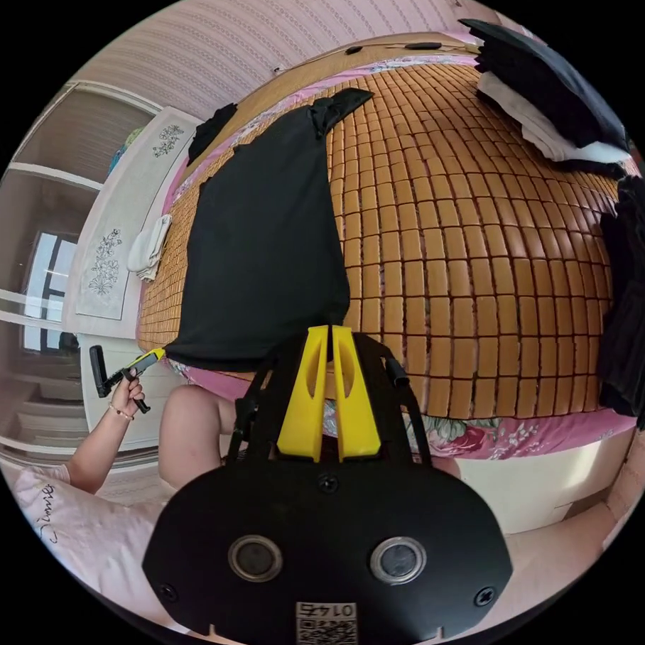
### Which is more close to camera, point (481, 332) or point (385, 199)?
point (481, 332)

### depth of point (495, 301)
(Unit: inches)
6.0

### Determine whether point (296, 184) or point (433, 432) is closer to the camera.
point (433, 432)

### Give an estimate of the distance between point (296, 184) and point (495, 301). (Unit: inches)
13.2

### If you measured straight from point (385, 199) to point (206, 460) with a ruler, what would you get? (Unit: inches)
23.2

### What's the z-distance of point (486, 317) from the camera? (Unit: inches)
6.2

